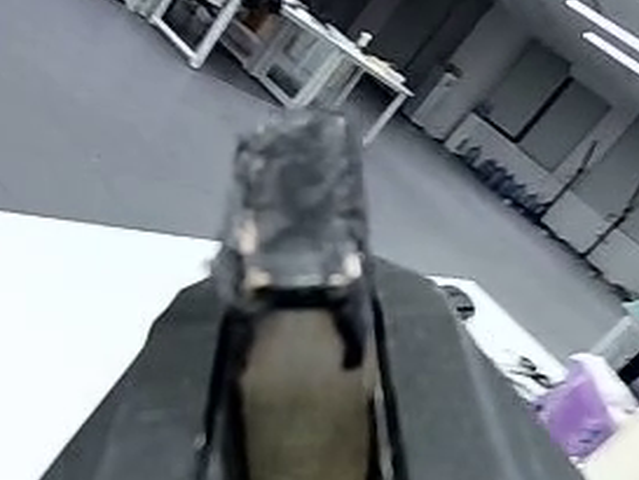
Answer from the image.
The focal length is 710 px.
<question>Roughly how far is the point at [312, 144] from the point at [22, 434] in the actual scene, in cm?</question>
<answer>36.9cm</answer>
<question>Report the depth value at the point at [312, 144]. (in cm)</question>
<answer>7.4cm</answer>
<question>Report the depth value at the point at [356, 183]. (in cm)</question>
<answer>7.4cm</answer>
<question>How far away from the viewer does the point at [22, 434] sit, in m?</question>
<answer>0.387m</answer>
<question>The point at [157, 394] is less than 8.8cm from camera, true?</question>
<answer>yes</answer>
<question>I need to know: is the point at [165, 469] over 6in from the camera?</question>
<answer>no</answer>
